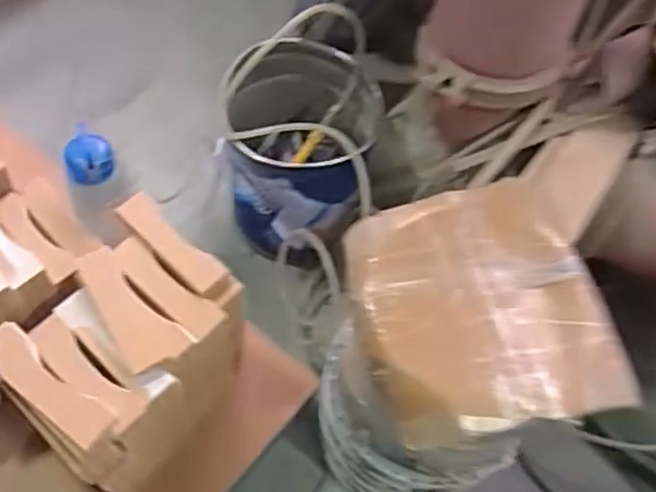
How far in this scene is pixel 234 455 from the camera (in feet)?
3.68

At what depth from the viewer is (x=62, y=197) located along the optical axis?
3.619 ft

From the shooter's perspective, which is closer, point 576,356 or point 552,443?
point 576,356

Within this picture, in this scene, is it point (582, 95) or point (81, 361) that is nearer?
point (81, 361)

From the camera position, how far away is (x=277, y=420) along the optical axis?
3.764 ft

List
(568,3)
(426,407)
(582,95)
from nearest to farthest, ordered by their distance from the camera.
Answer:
(426,407)
(568,3)
(582,95)

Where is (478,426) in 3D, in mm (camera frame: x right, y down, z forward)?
(159, 192, 780)

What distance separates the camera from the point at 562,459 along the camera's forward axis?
1.30 m

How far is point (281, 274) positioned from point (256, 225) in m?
0.11

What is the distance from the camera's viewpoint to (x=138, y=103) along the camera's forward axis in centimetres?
174.4

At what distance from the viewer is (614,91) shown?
1138 mm

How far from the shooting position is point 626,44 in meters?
1.14

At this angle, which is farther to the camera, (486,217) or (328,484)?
(328,484)

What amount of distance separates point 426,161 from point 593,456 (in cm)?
59.7

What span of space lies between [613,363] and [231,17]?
144.2 centimetres

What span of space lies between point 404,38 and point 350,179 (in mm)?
839

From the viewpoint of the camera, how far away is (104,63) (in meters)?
1.82

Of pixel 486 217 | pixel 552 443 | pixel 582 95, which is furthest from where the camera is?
pixel 552 443

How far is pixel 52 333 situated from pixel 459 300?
537mm

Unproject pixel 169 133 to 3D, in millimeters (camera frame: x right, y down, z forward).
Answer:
(-391, -277, 1700)

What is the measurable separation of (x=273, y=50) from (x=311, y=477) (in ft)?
2.57

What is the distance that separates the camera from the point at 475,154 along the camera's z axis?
1.21 meters

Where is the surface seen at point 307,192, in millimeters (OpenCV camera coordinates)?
(-37, -94, 1233)
